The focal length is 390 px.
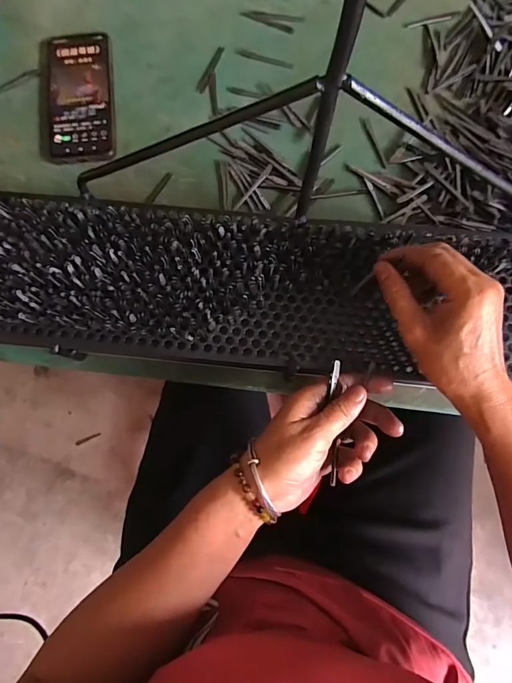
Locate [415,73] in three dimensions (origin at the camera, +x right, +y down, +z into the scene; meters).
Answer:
(0.189, -0.319, 0.462)

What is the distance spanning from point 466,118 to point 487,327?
320 millimetres

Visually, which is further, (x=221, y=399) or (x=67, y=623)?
(x=221, y=399)

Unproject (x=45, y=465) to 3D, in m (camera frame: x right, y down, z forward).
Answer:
(-0.532, 0.313, 0.985)

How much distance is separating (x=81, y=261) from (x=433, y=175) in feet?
1.234

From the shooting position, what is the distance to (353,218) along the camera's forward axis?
43.3cm

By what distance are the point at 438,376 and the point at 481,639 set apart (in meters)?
1.008

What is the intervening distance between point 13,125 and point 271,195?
31.3 cm

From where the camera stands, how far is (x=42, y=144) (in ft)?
1.497

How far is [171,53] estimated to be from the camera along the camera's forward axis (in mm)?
472

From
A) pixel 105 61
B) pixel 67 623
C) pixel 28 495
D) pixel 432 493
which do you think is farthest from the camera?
pixel 28 495

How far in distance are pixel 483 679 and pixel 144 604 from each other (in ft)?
3.434

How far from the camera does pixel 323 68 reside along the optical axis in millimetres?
463

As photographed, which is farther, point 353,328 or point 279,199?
point 279,199

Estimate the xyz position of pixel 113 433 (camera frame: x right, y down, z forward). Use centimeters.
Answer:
(-37.7, 24.5, 103.2)

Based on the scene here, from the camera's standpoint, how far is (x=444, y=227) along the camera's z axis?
1.369 ft

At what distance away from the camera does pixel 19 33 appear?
472 millimetres

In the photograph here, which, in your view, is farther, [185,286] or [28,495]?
[28,495]

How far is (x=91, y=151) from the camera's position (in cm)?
45.0

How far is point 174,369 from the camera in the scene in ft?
1.336

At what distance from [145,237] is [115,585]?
28.3cm

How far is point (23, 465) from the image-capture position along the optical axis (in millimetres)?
993

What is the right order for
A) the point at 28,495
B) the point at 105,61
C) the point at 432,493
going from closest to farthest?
the point at 432,493, the point at 105,61, the point at 28,495
